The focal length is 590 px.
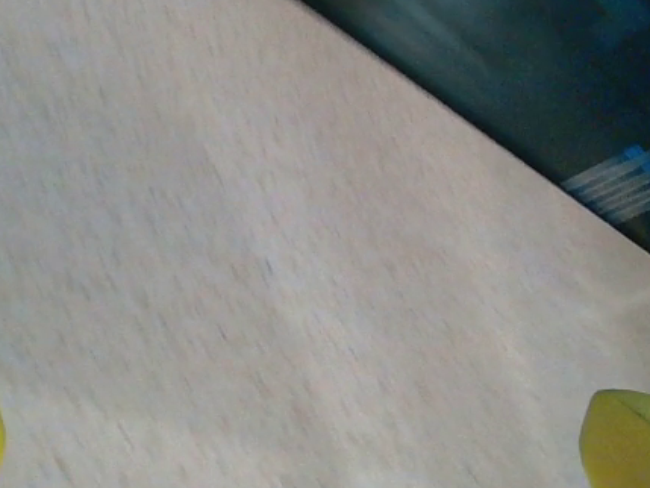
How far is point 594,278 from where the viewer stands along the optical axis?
69.6 centimetres

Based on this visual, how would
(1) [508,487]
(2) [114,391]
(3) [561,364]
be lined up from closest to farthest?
(2) [114,391] < (1) [508,487] < (3) [561,364]

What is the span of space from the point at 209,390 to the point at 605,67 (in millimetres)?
513

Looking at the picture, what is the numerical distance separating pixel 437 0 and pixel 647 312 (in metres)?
0.487

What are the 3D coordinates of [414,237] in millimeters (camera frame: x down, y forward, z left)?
(-6, 482, -71)

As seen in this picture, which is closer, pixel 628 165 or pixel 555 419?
pixel 555 419

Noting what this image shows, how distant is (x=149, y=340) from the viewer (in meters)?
0.290

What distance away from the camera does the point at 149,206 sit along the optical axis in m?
0.319

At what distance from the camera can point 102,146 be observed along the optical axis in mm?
312

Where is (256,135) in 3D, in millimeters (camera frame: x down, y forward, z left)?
(-75, 401, 47)

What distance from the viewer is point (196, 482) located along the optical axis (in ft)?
0.917

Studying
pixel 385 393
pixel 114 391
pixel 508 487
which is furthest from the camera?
pixel 508 487

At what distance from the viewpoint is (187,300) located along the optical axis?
1.028 ft

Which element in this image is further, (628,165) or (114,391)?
(628,165)

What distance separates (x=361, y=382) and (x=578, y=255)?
16.34 inches

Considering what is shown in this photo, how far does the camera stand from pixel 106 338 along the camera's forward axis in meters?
0.275

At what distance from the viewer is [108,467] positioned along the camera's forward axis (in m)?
0.255

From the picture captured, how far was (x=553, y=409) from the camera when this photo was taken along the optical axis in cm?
52.0

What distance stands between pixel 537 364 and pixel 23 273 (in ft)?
1.406

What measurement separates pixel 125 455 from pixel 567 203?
2.050 feet

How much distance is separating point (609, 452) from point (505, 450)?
0.390 m

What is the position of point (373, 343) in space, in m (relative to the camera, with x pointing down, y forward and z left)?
(0.065, 0.400, -0.031)

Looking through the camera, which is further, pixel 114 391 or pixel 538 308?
pixel 538 308
